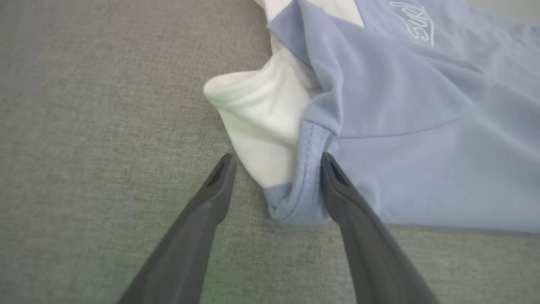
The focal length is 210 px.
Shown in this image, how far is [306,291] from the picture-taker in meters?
0.09

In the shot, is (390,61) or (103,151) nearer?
(103,151)

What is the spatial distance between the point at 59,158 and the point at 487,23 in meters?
0.39

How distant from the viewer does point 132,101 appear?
0.387 feet

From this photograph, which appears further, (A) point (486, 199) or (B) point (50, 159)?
(A) point (486, 199)

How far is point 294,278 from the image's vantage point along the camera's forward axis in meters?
0.10

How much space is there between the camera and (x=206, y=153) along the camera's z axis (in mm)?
111

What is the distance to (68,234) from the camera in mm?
89

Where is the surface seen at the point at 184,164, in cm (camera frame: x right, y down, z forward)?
(-4.5, 1.0, 10.7)

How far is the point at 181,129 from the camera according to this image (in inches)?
4.51

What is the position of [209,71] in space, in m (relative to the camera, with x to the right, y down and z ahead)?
(-0.039, -0.048, 0.133)

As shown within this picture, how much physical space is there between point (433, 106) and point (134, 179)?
7.05 inches

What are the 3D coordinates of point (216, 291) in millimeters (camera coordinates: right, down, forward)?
(-23, 65, 89)

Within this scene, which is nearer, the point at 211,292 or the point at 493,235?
the point at 211,292

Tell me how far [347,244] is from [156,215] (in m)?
0.09

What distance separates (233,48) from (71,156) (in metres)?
0.12

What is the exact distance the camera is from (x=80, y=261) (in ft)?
0.28

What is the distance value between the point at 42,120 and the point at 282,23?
0.15m

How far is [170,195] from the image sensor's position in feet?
0.33

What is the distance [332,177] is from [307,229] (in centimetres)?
3.3

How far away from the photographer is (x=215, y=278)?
0.09 meters
